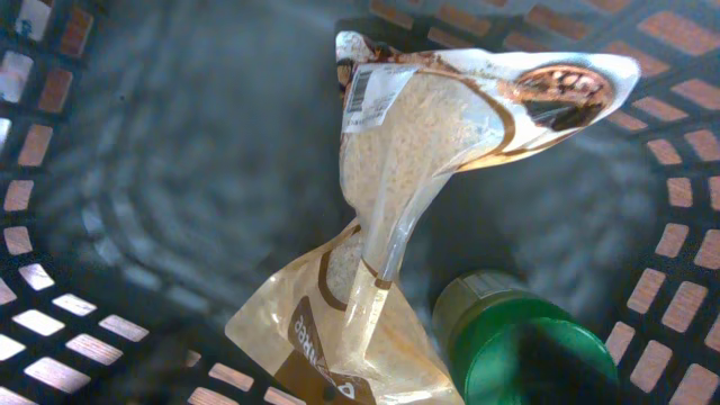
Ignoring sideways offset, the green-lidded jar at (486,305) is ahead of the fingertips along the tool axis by 7 centimeters.
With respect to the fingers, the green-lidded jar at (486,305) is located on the right.
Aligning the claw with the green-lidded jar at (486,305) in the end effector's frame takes 6 centimeters to the right and 5 centimeters down.
